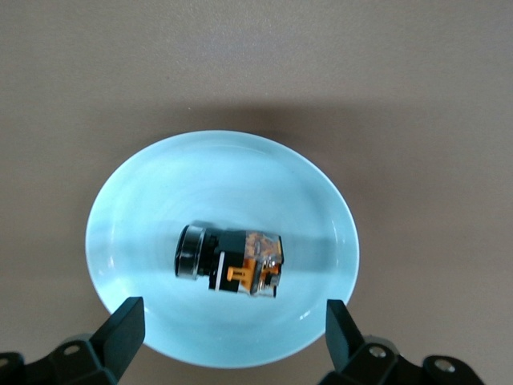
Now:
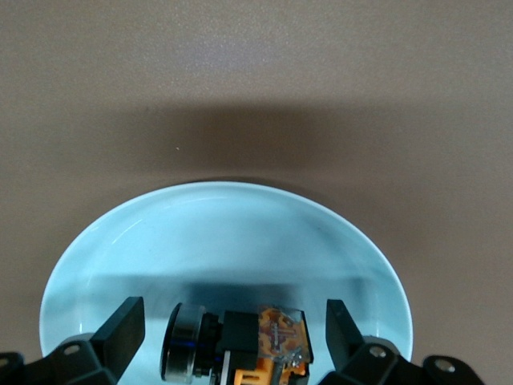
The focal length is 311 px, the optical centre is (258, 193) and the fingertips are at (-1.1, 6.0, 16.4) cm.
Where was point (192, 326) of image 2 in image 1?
[197, 239]
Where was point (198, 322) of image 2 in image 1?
[201, 237]
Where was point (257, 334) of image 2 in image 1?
[244, 245]
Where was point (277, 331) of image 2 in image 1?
[260, 246]
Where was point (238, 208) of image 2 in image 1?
[235, 154]
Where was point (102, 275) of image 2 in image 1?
[129, 206]
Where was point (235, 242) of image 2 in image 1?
[231, 181]
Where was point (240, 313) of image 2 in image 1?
[233, 232]
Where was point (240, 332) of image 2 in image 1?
[232, 242]
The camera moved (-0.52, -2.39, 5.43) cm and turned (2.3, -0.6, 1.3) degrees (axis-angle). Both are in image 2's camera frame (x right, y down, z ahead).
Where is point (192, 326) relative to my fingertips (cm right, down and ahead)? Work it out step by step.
In image 1: (197, 239)
Lens distortion: small
With the camera's turn undone = (197, 239) rotated by (-2.3, 0.6, -1.3) degrees = (201, 253)
Disparity in y = 253 − 326 = -73 px
Pixels from centre = 253 − 193 = 60 px
Depth = (focal length × move down − pixels from centre × move ahead) / disparity = (311 × (-2.39) − 60 × 5.43) / (-73) = (-743.29 − 325.8) / (-73) = -1069.09 / (-73) = 14.6 cm
Right of the camera = (x − centre x) × depth / focal length = (192 − 258) × 14.6 / 311 = -3.1 cm
Down from the camera = (y − centre y) × depth / focal length = (326 − 193) × 14.6 / 311 = 6.2 cm
From the fingertips = (right, down, depth) − fingertips = (-3.1, 6.2, 14.6) − (-1.1, 6.0, 16.4) = (-2.0, 0.2, -1.8) cm
Between the fingers? maybe
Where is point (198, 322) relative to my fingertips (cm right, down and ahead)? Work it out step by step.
In image 1: (201, 237)
Lens distortion: small
With the camera's turn undone = (201, 237) rotated by (-2.3, 0.6, -1.3) degrees = (205, 251)
Disparity in y = 251 − 322 = -71 px
Pixels from centre = 251 − 193 = 58 px
Depth = (focal length × move down − pixels from centre × move ahead) / disparity = (311 × (-2.39) − 58 × 5.43) / (-71) = (-743.29 − 314.94) / (-71) = -1058.23 / (-71) = 14.9 cm
Right of the camera = (x − centre x) × depth / focal length = (198 − 258) × 14.9 / 311 = -2.9 cm
Down from the camera = (y − centre y) × depth / focal length = (322 − 193) × 14.9 / 311 = 6.2 cm
From the fingertips = (right, down, depth) − fingertips = (-2.9, 6.2, 14.9) − (-1.1, 6.0, 16.4) = (-1.8, 0.2, -1.5) cm
Between the fingers? yes
